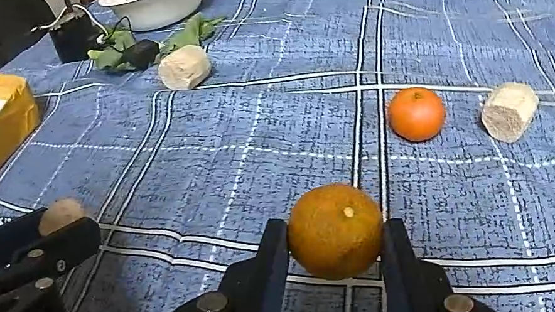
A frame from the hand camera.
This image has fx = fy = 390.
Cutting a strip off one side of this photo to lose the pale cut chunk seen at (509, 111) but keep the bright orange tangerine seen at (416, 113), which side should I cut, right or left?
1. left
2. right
2
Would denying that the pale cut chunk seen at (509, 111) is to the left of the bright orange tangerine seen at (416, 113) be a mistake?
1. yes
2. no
2
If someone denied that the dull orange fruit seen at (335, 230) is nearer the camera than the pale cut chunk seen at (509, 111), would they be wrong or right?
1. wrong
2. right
1
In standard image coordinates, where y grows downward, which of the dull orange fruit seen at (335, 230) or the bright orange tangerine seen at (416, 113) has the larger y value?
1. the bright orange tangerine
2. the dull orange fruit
2
